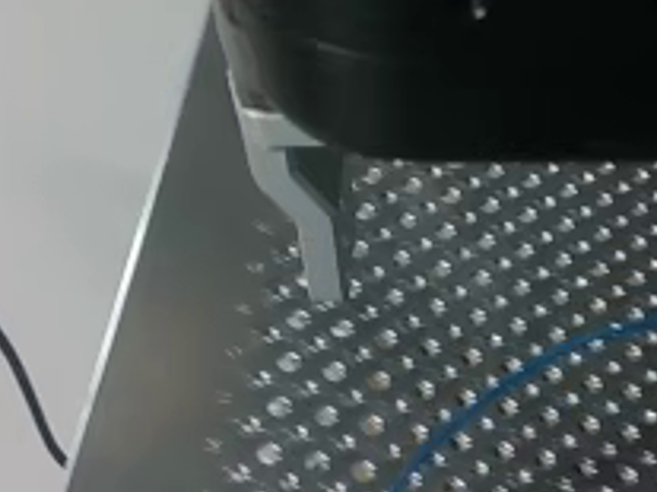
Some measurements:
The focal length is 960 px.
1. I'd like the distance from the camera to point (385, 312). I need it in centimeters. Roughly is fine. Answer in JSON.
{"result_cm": 43}
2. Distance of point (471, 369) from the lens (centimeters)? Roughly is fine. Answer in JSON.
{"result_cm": 43}
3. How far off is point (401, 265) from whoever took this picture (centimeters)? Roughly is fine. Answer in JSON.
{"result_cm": 45}
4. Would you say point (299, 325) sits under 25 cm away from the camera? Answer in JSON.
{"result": false}
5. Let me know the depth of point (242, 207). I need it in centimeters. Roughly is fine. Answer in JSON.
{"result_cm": 44}
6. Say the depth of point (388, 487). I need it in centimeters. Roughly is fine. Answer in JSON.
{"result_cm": 40}
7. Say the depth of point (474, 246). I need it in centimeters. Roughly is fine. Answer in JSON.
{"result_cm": 46}
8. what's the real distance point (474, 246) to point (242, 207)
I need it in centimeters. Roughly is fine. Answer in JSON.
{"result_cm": 11}
